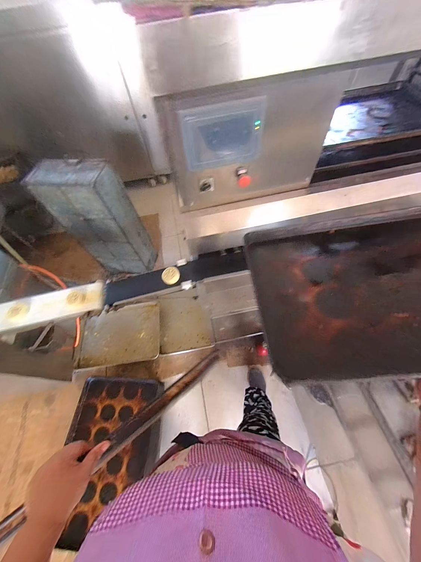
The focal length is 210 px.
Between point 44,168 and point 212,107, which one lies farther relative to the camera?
point 44,168

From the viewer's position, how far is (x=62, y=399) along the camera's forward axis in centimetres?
131.7

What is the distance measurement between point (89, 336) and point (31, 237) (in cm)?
106.2

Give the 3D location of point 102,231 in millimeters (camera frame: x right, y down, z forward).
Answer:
(-683, -314, 1304)

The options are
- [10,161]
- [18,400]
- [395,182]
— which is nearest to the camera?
[395,182]

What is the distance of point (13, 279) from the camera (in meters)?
0.992

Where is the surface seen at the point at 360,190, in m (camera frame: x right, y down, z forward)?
(0.574, -0.347, 0.791)

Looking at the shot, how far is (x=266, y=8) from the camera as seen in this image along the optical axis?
1.228ft

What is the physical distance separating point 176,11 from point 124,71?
1.906 meters

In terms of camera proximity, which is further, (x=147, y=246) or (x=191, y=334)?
(x=147, y=246)

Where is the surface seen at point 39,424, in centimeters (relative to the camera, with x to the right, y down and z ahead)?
(-102.0, 85.5, 123.6)

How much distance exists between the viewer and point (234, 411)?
1.150 meters

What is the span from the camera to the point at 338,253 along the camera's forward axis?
51.0 cm

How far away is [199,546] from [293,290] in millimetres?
395

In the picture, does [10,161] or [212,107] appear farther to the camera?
[10,161]

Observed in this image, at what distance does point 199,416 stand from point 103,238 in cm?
125.6

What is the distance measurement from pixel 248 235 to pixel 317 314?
271 millimetres

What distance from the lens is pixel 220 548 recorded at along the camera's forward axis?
0.193 m

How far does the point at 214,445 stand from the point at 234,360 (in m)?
0.951

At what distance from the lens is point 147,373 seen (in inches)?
53.20

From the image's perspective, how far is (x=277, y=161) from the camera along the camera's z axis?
68.7 centimetres

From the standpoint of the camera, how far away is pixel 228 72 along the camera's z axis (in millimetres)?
461

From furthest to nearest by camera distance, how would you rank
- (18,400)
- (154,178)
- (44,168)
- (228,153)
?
(154,178)
(18,400)
(44,168)
(228,153)
